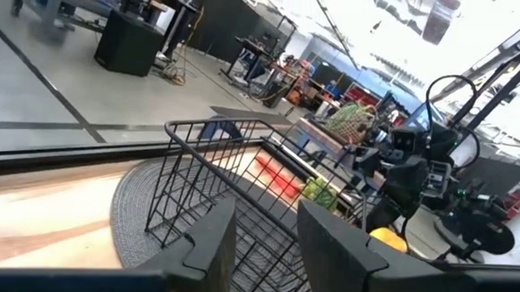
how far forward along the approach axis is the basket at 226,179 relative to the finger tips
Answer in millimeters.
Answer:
124 mm.
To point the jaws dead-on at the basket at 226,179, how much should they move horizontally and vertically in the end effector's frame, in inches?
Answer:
Left by 1.0 in; down by 1.5 in.
